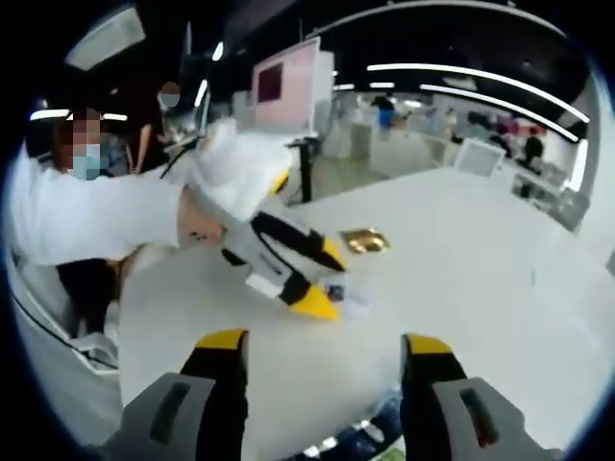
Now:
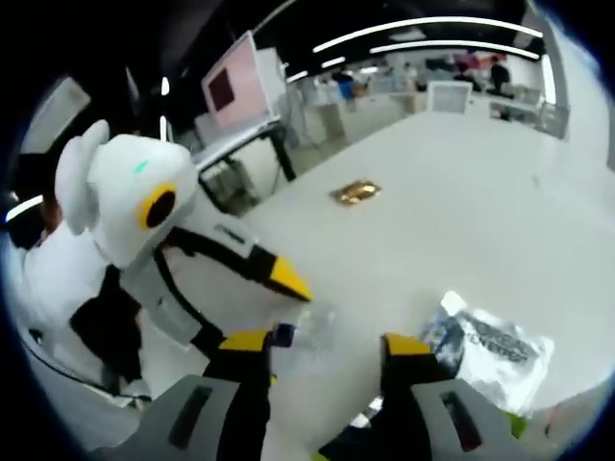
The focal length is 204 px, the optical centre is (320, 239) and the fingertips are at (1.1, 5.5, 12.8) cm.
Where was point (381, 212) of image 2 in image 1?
[383, 271]
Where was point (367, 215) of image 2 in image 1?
[369, 269]
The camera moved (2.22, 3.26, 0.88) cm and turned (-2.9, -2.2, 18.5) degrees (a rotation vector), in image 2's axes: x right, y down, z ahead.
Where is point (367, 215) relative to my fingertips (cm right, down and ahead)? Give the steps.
In image 1: (369, 269)
Lens distortion: small
With the camera's turn undone = (369, 269) rotated by (2.9, 2.2, -18.5) degrees = (382, 241)
Parallax in y = 241 - 215 = 26 px
Pixels from centre = 241 - 239 = 2 px
Depth = (focal length · move down - pixels from centre · move ahead) / parallax = (204 · 3.26 - 2 · 0.88) / 26 = (665.04 - 1.76) / 26 = 663.28 / 26 = 25.5 cm
Right of the camera ≈ 6.0 cm
Down from the camera ≈ -3.1 cm
Offset = (right, down, depth) - fingertips = (6.0, -3.1, 25.5) - (1.1, 5.5, 12.8) = (4.9, -8.6, 12.7) cm
Is that point where the fingertips would close? no
